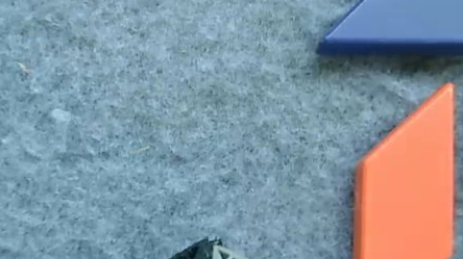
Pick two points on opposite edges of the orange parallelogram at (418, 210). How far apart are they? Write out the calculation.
True span ~ 2.6 cm
Edge pixels: (355, 209), (454, 212)
Apparent span = sqrt((454 - 355)**2 + (212 - 209)**2) = 99 px
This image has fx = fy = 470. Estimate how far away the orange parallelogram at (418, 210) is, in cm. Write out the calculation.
Distance from the camera = focal length * true span / apparent span = 470 * 2.6 / 99 = 12.3 cm
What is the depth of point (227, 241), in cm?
13.4
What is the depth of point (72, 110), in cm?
13.7
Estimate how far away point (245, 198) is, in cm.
13.6
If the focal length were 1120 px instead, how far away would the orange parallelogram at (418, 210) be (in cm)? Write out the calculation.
Distance from the camera = focal length * true span / apparent span = 1120 * 2.6 / 99 = 29.4 cm
